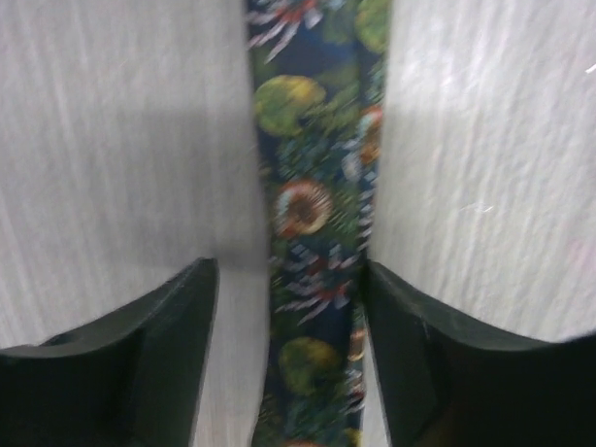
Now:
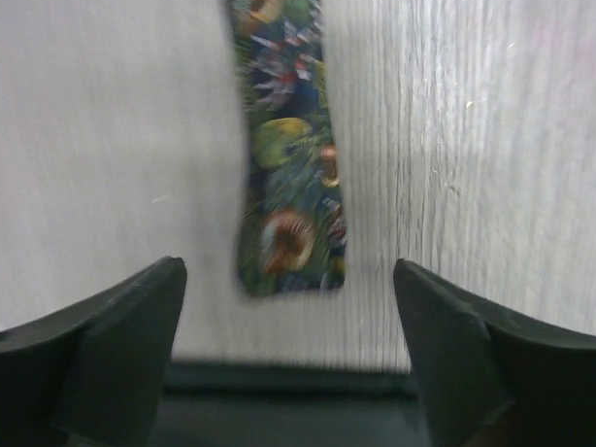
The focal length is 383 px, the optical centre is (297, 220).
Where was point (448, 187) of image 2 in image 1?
hidden
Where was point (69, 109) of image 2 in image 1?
[74, 250]
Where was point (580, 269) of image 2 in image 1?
hidden
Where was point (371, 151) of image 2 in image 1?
hidden
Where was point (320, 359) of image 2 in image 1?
out of view
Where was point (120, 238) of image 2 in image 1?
hidden
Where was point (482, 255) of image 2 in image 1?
hidden
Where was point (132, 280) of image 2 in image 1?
on the gripper
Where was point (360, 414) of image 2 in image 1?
out of view
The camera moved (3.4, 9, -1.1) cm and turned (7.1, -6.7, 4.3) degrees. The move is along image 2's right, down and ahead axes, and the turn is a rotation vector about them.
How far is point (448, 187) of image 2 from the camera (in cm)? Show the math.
In image 1: hidden, so can't triangulate
Depth ≈ 16.1 cm
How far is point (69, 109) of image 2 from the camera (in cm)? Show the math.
In image 1: (74, 250)
Lens distortion: small
Corrected for the turn = (74, 250) rotated by (-7.1, 6.7, -4.3) degrees = (131, 310)
Disparity in y = 310 - 109 = 201 px
Pixels from centre = 310 - 220 = 90 px
Depth = (focal length · move down - pixels from centre · move ahead) / disparity = (383 · 9 - 90 · (-1.1)) / 201 = (3447 - (-99)) / 201 = 3546 / 201 = 17.6 cm
